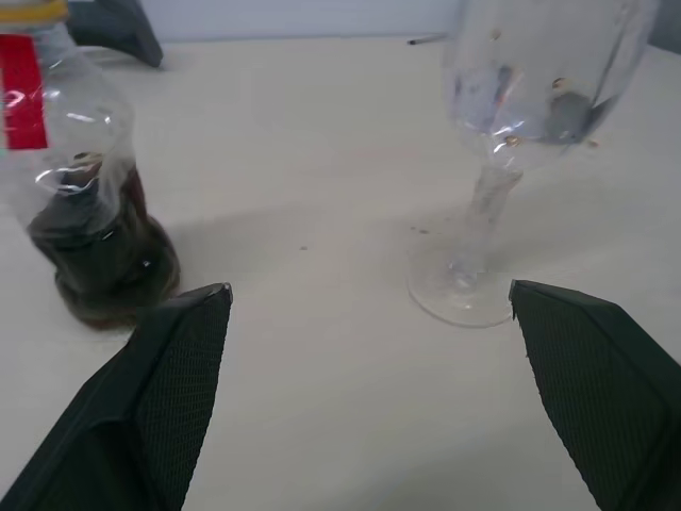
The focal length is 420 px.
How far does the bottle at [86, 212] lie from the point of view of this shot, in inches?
6.4 inches

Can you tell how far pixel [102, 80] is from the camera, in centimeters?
15.9 centimeters

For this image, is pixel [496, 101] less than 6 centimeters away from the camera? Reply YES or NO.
NO

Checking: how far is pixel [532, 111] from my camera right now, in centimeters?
14.9 centimeters

